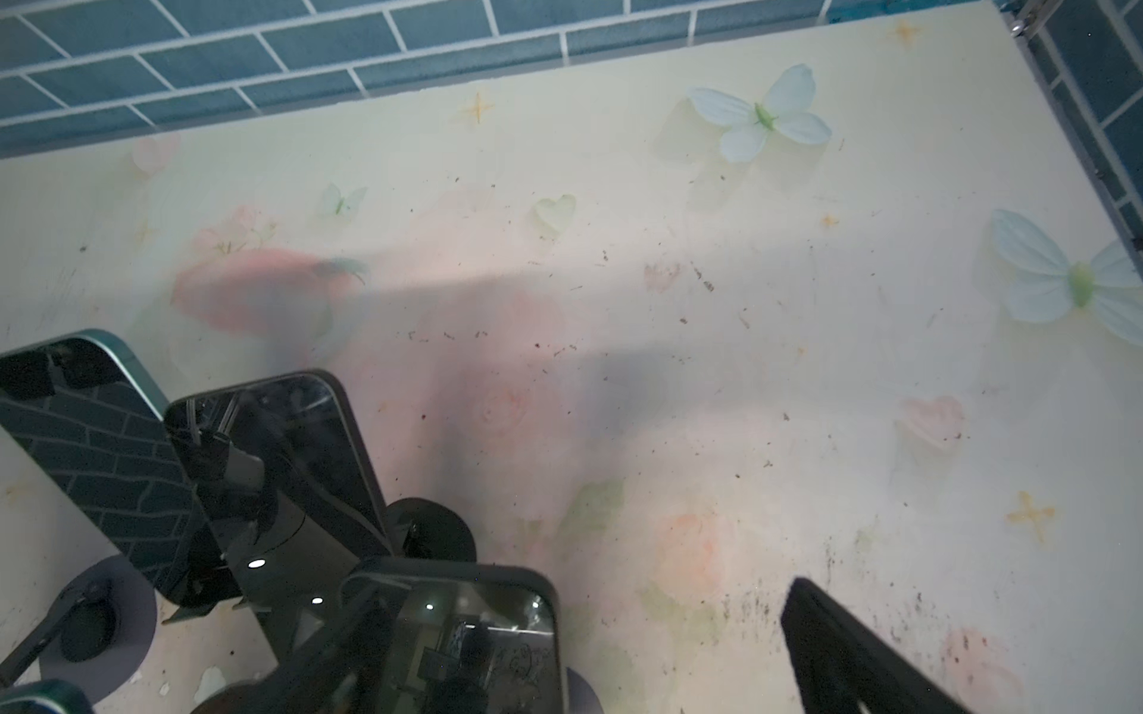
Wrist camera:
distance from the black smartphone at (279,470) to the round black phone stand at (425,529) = 12.0 cm
